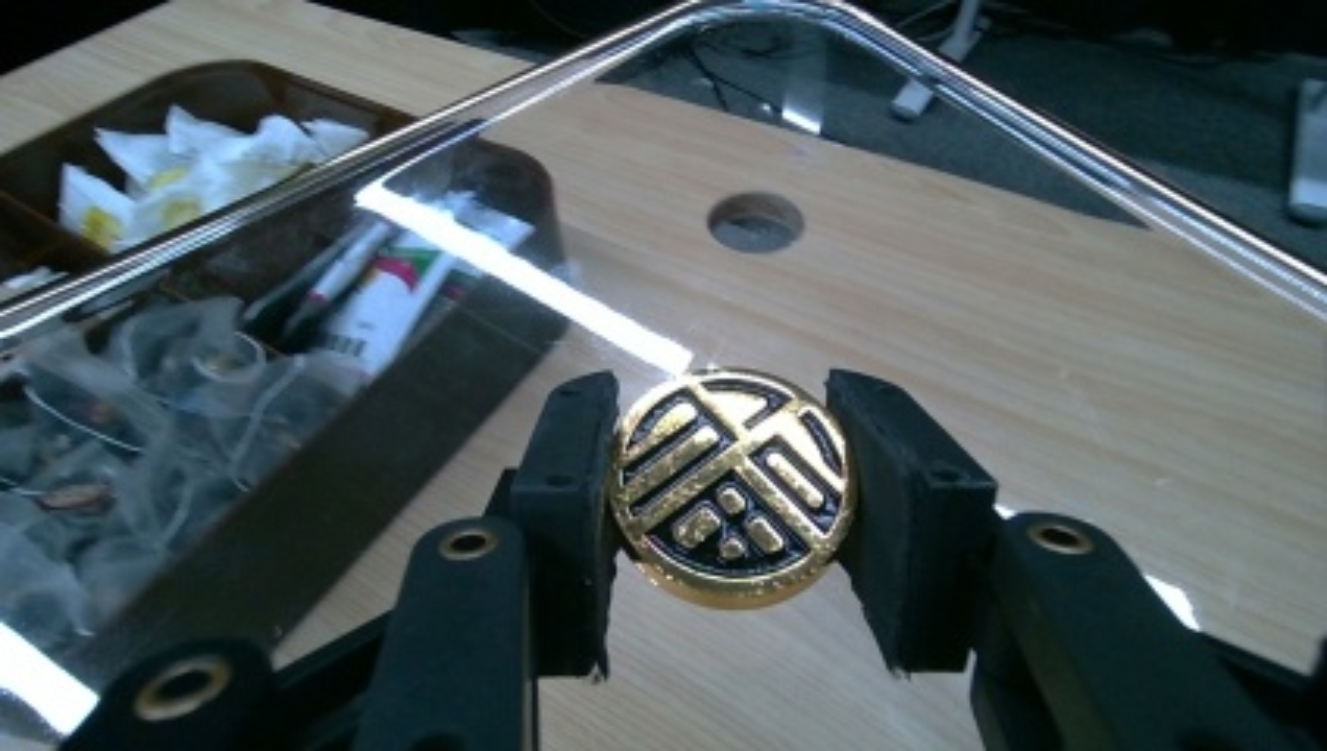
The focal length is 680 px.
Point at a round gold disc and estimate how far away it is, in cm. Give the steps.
Position in the image: (730, 483)
Edges: (730, 370), (730, 605)
Apparent size = 605 − 370 = 235 px
Physical size ≈ 3.1 cm
Depth = focal length × physical size / apparent size = 680 × 3.1 / 235 = 9.0 cm
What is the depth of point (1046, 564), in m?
0.064
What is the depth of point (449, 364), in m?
0.248
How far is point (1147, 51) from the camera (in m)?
1.692
